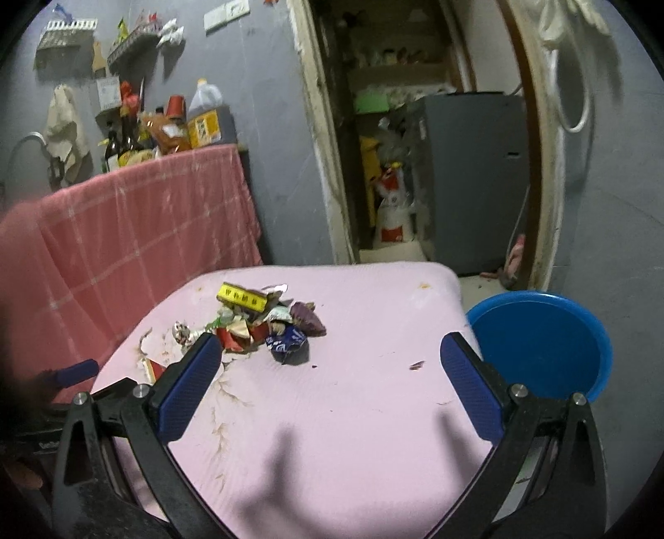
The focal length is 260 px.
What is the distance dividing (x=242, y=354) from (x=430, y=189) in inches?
42.02

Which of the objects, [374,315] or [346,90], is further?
[346,90]

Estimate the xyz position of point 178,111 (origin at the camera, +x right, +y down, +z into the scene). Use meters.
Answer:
(-0.492, -0.503, 0.624)

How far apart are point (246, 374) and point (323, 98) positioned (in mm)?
695

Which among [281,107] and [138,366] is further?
[281,107]

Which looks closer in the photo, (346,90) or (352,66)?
(346,90)

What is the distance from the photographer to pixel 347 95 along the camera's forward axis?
4.252 feet

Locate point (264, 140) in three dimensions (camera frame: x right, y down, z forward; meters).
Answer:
(-0.183, -0.360, 0.671)

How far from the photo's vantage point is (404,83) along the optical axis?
1.479 metres

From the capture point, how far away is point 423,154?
1029mm

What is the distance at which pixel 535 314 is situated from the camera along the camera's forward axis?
0.342 m

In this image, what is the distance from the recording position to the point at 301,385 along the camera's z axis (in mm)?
198

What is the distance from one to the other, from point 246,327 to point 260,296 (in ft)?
0.155

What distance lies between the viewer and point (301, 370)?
0.216 metres

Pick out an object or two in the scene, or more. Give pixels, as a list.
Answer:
- blue bucket (540,344)

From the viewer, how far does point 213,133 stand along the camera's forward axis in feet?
1.979

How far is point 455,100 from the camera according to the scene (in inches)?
30.31

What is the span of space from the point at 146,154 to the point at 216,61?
1.238 ft
